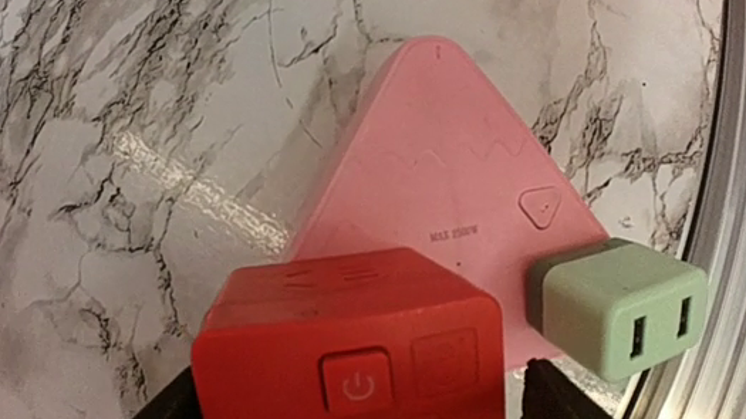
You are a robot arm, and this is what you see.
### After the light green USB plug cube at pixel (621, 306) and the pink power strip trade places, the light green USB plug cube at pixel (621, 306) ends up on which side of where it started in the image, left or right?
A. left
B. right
A

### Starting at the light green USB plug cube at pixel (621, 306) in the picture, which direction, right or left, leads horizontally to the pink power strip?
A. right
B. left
B

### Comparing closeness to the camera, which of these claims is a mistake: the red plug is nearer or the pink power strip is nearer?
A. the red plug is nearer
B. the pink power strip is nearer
B

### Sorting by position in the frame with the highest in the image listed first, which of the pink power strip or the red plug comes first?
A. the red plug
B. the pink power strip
B

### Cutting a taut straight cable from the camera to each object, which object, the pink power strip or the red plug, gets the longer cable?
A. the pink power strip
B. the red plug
A

